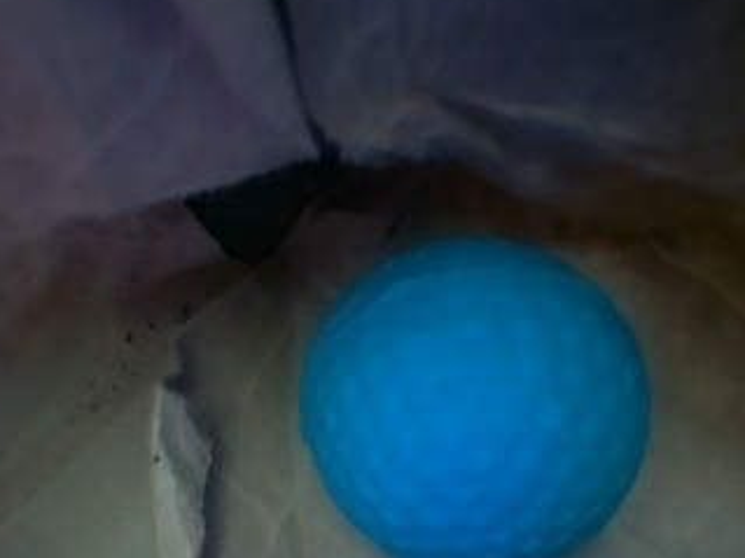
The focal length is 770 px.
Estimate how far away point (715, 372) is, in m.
0.106
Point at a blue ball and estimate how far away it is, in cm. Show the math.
Location: (479, 405)
Endpoints: (323, 482), (628, 330)
Span in pixels = √((628 − 323)² + (482 − 330)²) = 341 px
Physical span ≈ 3.8 cm
Depth = focal length × physical span ÷ span in pixels = 770 × 3.8 ÷ 341 = 8.6 cm
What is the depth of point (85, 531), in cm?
11.1
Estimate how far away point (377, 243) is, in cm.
11.4
